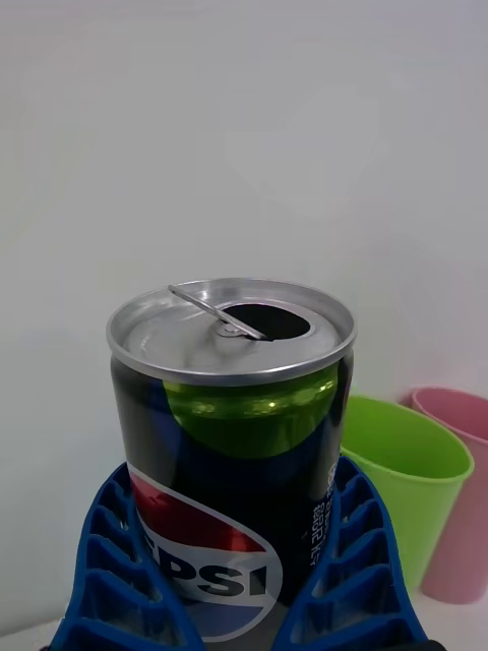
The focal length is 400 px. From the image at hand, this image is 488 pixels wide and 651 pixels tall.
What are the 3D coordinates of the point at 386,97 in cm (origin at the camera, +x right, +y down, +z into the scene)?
(14.0, -22.4, 38.4)

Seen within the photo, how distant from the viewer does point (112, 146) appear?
29.0 centimetres

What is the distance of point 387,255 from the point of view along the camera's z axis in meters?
0.45

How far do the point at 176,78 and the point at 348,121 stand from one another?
0.17 meters

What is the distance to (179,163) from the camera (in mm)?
314

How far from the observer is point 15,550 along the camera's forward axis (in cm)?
35.4

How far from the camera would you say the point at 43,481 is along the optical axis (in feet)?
1.13

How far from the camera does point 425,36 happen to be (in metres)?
0.39

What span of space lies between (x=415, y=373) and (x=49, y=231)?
1.541ft

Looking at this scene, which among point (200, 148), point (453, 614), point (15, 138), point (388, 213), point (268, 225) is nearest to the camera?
point (15, 138)

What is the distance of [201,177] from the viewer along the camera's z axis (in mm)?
326

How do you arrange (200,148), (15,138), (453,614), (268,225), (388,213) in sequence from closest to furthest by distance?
(15,138), (200,148), (268,225), (388,213), (453,614)

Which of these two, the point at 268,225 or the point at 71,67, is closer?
the point at 71,67

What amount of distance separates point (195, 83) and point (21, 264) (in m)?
0.19

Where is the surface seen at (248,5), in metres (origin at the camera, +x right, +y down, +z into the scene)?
(0.005, -0.250, 0.307)

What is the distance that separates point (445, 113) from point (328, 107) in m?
0.15

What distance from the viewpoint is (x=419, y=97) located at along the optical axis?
402mm

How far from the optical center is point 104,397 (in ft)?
1.13

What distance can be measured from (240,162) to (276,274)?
106 millimetres

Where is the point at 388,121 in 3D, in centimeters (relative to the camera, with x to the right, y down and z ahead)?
(14.5, -20.4, 39.3)

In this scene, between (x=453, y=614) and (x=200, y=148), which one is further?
(x=453, y=614)

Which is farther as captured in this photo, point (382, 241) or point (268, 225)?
point (382, 241)
